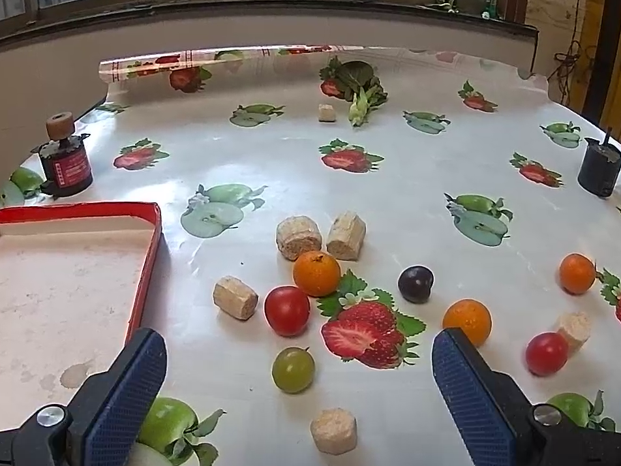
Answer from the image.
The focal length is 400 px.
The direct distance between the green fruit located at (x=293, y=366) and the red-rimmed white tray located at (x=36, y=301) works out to 22 cm.
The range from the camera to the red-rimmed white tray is 28 cm.
